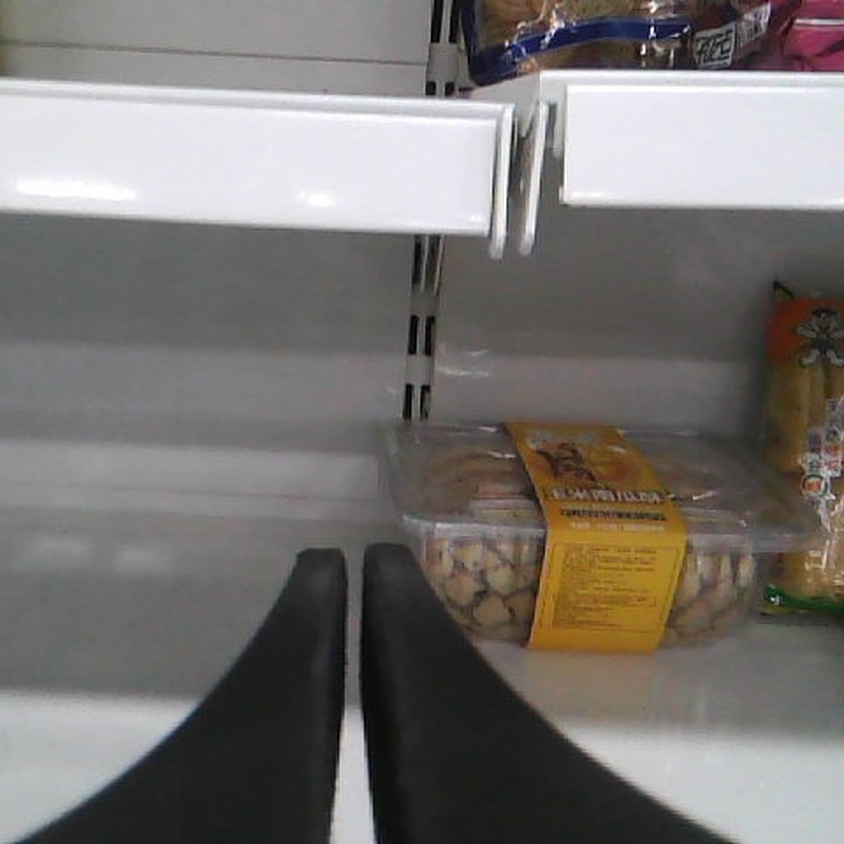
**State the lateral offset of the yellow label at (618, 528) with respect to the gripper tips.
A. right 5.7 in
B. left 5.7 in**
A

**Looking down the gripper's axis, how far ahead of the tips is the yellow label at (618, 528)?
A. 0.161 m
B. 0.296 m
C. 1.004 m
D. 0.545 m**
B

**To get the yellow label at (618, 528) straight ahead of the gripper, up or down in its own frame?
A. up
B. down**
B

